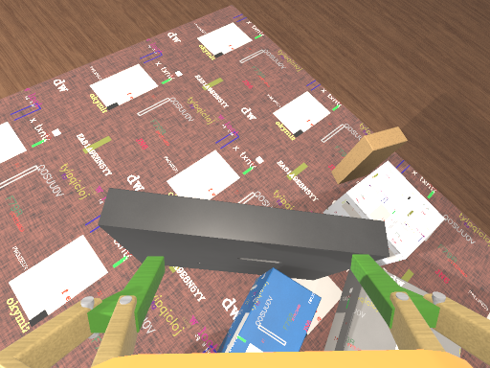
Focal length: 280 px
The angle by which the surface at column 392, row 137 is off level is 0°.
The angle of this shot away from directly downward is 26°.
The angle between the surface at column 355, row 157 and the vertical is 0°.
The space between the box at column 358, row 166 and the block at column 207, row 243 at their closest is 11.2 centimeters.
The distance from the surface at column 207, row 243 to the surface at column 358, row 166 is 22.9 centimeters.
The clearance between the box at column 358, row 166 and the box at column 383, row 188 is 0.9 centimeters.
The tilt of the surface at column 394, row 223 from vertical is 90°.
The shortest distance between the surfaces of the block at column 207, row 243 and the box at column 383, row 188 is 5.2 centimeters.
